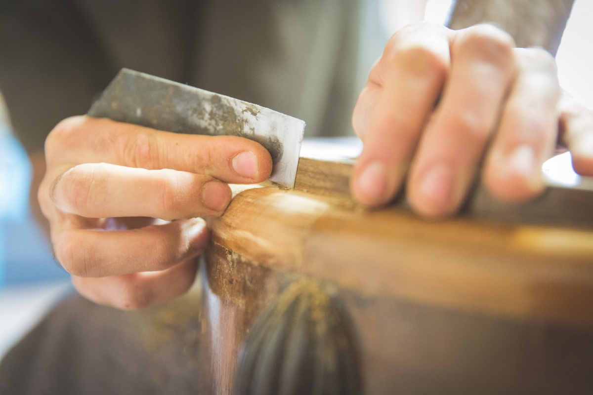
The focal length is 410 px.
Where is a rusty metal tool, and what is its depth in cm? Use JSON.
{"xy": [201, 116], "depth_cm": 14.2}
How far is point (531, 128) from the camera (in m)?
0.10
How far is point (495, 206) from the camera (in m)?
0.10
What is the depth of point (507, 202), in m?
0.10
